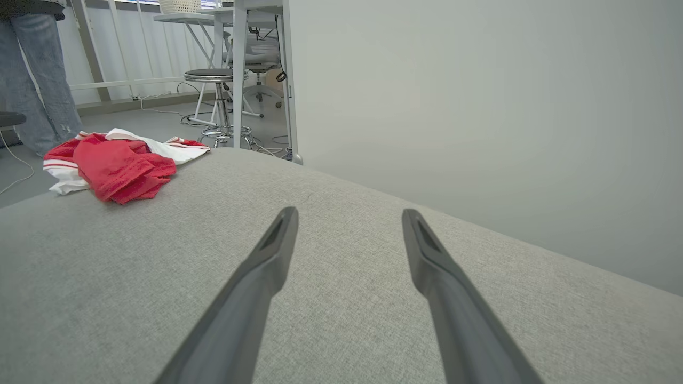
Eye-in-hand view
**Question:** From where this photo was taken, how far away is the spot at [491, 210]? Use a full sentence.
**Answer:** The camera is separated from the spot at [491, 210] by 52.6 cm.

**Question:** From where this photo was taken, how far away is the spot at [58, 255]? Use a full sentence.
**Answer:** The camera is separated from the spot at [58, 255] by 26.4 cm.

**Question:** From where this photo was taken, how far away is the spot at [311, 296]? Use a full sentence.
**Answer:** The camera is separated from the spot at [311, 296] by 21.9 cm.

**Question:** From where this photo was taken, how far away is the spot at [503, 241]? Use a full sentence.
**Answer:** The camera is separated from the spot at [503, 241] by 31.2 cm.

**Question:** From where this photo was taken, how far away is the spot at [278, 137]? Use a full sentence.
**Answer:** The camera is separated from the spot at [278, 137] by 185.6 cm.

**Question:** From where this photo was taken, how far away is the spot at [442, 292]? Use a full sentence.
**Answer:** The camera is separated from the spot at [442, 292] by 7.1 cm.

